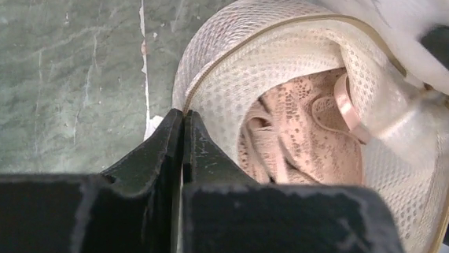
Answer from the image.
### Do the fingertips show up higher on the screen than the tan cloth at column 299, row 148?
yes

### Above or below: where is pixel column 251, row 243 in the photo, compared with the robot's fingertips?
below

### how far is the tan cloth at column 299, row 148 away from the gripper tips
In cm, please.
7.2 cm

